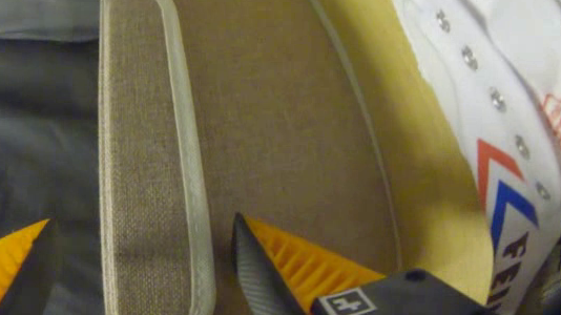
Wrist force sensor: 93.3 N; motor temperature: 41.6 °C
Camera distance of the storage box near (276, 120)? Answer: 19.4cm
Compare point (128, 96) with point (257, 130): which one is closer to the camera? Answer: point (128, 96)
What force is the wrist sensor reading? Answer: The wrist force sensor is reading 93.3 N.
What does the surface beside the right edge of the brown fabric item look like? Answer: A yellowish, wood-like surface
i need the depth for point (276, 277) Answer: 11.4cm
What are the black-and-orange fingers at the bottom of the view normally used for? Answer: Gripping and picking things up
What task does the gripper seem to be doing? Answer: It seems to be reaching toward or handling a brown fabric item with pale edging.
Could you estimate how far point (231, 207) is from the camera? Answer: 16.6cm
